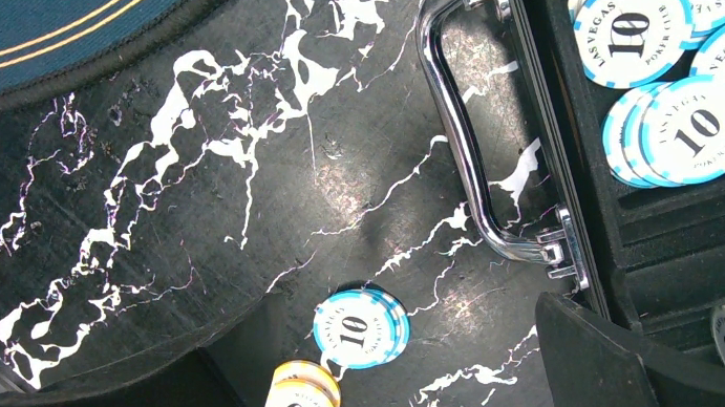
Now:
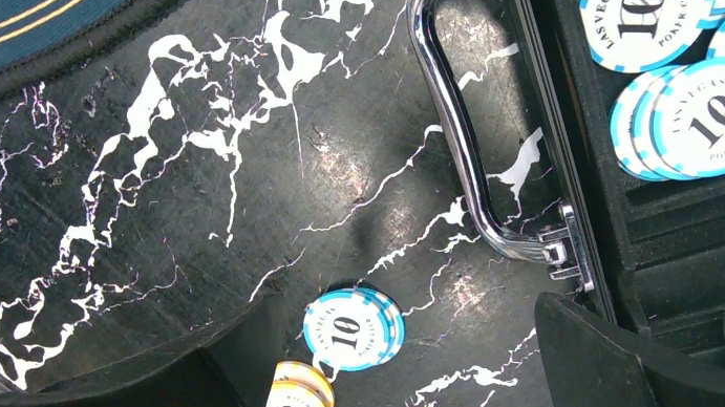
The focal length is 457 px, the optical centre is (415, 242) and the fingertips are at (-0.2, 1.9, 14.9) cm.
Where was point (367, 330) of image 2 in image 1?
[374, 329]
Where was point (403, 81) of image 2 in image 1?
[411, 95]
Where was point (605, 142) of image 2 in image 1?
[598, 150]
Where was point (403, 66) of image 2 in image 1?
[411, 81]
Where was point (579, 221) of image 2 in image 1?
[575, 223]
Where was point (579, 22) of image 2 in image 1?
[573, 42]
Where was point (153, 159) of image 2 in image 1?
[174, 166]
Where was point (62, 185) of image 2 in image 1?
[86, 190]
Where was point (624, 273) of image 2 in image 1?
[617, 271]
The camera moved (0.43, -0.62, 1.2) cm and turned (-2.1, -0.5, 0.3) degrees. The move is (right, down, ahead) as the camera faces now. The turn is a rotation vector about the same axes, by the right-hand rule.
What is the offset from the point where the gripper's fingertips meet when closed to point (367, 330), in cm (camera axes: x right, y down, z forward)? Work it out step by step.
Same point in image 1: (374, 329)
Lens distortion: small
With the camera's turn undone = (374, 329) rotated by (2.1, 0.5, -0.3) degrees = (379, 312)
Disparity in y = 312 - 330 = -18 px
Pixels from centre = 312 - 242 = 70 px
Depth = (focal length * move down - pixels from centre * move ahead) / disparity = (457 * (-0.62) - 70 * 1.2) / (-18) = (-283.34 - 84) / (-18) = -367.34 / (-18) = 20.4 cm
Right of the camera = (x - centre x) * depth / focal length = (367 - 415) * 20.4 / 457 = -2.1 cm
Down from the camera = (y - centre y) * depth / focal length = (330 - 242) * 20.4 / 457 = 3.9 cm
Offset = (right, down, depth) - fingertips = (-2.1, 3.9, 20.4) - (-0.2, 1.9, 14.9) = (-1.9, 2.0, 5.5) cm
Between the fingers? no
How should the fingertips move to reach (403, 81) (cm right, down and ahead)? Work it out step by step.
Same point in image 1: (411, 95)
Lens distortion: small
With the camera's turn undone = (411, 95) rotated by (2.1, 0.5, -0.3) degrees = (414, 76)
Disparity in x = 414 - 403 = 11 px
Pixels from centre = 414 - 415 = -1 px
Depth = (focal length * move right - pixels from centre * move ahead) / disparity = (457 * 0.43 - (-1) * 1.2) / 11 = (196.51 - (-1.2)) / 11 = 197.71 / 11 = 18.0 cm
Right of the camera = (x - centre x) * depth / focal length = (403 - 415) * 18.0 / 457 = -0.5 cm
Down from the camera = (y - centre y) * depth / focal length = (81 - 242) * 18.0 / 457 = -6.3 cm
Offset = (right, down, depth) - fingertips = (-0.5, -6.3, 18.0) - (-0.2, 1.9, 14.9) = (-0.3, -8.2, 3.1) cm
Between the fingers? no
